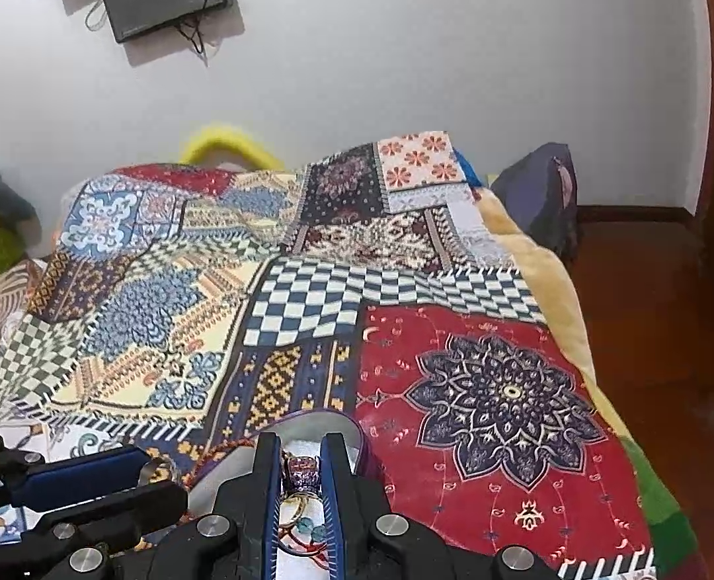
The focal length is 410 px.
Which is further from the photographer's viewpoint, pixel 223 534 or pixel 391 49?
pixel 391 49

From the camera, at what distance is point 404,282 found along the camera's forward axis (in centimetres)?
35.6

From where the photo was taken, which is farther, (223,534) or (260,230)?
(260,230)

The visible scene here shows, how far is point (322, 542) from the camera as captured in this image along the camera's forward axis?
0.143 m

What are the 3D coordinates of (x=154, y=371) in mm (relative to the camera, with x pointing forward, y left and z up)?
(280, 154, -60)

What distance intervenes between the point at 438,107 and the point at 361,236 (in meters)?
0.937

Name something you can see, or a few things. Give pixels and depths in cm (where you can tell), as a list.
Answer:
- box [359,438]: 17.2 cm
- purple stone [301,473]

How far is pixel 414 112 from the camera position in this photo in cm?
129.1

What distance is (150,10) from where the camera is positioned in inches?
37.09

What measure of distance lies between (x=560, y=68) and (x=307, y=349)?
1473 millimetres

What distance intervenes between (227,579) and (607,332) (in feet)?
4.269

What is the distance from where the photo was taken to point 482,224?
1.781 feet

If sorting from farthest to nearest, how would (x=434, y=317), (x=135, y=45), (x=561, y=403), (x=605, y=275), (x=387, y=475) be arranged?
(x=605, y=275) → (x=135, y=45) → (x=434, y=317) → (x=561, y=403) → (x=387, y=475)

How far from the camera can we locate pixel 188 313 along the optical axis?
321mm

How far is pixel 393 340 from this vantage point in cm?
26.6

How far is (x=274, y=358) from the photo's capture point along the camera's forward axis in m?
0.275

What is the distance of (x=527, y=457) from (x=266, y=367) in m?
0.175

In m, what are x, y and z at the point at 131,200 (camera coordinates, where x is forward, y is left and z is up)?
(0.582, 0.358, 0.158)
